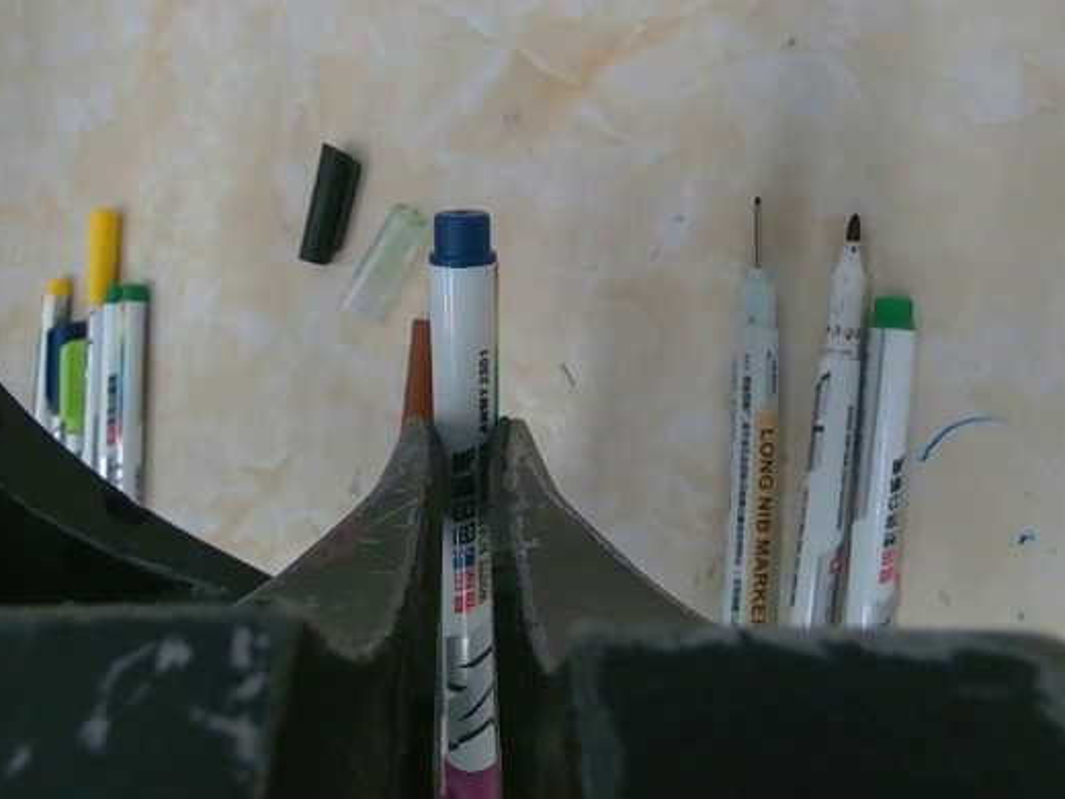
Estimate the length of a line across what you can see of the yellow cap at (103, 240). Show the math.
Real size ≈ 3.8 cm
Edge pixels: (101, 298), (105, 210)
Apparent size = √((105 - 101)² + (298 - 210)²) = 88 px
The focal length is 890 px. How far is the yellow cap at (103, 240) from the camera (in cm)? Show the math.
Distance = focal length × real size / apparent size = 890 × 3.8 / 88 = 38.4 cm
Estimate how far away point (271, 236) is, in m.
0.34
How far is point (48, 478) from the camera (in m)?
0.17
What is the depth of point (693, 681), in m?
0.03
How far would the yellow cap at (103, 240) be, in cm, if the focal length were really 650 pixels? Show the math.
Distance = focal length × real size / apparent size = 650 × 3.8 / 88 = 28.1 cm
